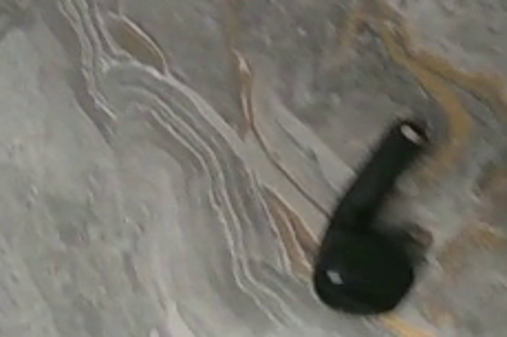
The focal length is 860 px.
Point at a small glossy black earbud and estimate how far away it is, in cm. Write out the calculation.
Pixel: (367, 261)
Opposite edges: (355, 314), (399, 121)
Apparent size = sqrt((399 - 355)^2 + (314 - 121)^2) = 198 px
Real size: about 3.2 cm
Depth = focal length * real size / apparent size = 860 * 3.2 / 198 = 13.9 cm
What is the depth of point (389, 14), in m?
0.143
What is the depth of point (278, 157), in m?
0.154
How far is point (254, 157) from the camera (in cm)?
15.6
